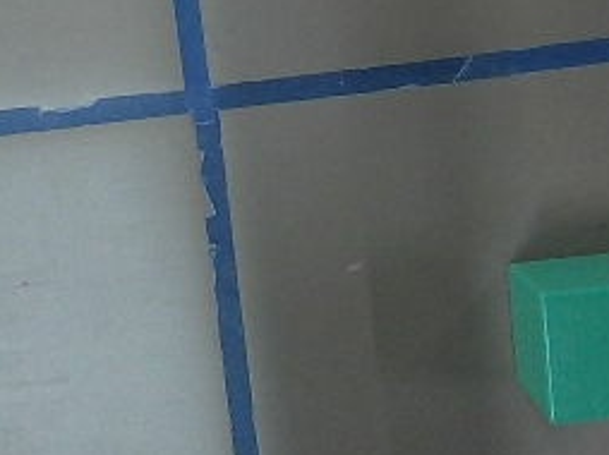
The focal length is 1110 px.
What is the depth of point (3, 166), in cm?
43.3
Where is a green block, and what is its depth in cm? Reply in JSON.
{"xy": [593, 317], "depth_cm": 39.5}
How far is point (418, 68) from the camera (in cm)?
43.4
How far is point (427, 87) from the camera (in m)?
0.435
